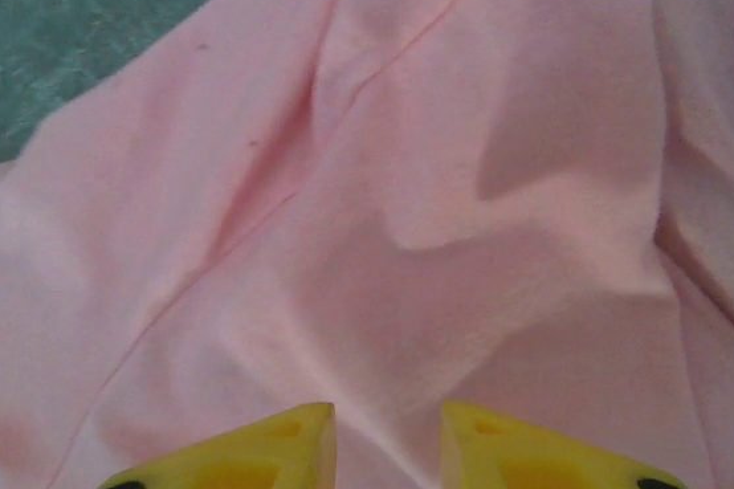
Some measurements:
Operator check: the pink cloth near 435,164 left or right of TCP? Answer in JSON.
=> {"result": "right"}
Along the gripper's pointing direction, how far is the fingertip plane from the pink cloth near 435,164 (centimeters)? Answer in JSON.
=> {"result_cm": 4.1}
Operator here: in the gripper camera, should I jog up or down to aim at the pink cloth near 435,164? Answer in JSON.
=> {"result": "up"}
